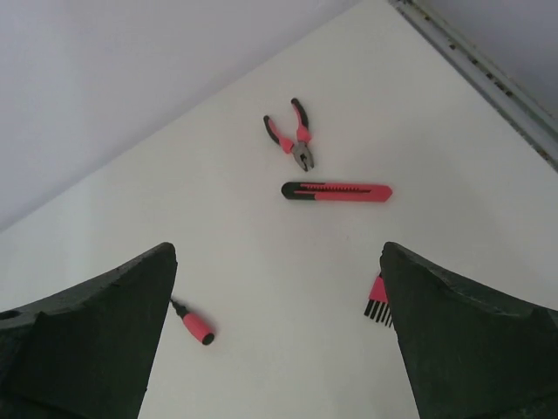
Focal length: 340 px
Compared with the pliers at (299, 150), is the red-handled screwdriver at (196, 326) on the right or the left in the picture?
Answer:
Left
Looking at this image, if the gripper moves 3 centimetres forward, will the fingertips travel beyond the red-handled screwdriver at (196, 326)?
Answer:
No
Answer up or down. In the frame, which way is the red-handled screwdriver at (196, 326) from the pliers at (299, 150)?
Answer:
Down
